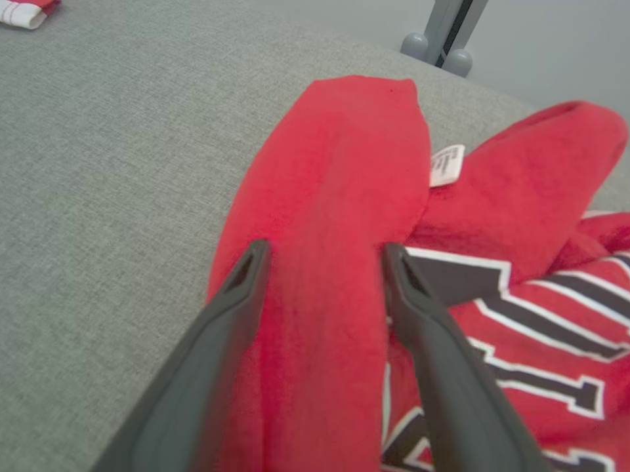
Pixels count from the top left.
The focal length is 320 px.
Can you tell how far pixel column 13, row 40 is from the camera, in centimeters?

20.6 centimeters.

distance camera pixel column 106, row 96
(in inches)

7.4 inches.

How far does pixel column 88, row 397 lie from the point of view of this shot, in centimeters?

11.6 centimeters.

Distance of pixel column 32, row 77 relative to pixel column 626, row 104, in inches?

25.2 inches.

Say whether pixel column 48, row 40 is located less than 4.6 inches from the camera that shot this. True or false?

False.

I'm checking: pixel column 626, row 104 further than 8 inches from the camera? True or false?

True.

